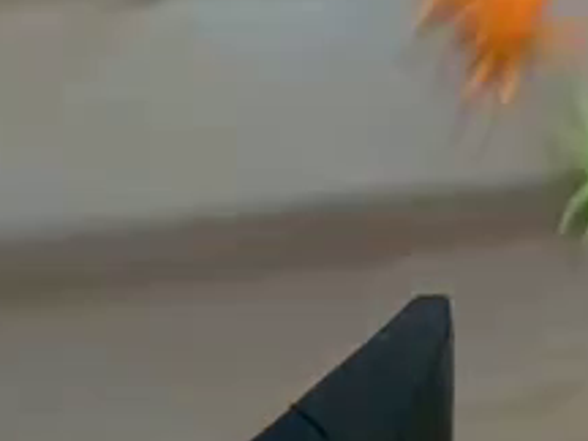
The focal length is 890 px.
Input: Find the distance between point (472,31) and the camera. I need it in inches.
Output: 6.3 in
Input: Find the distance between point (396,219) and the camera. I need it in inches.
Output: 6.5 in
Input: Find the distance between point (134,328) and the camera. I need it in inches.
Output: 6.2 in
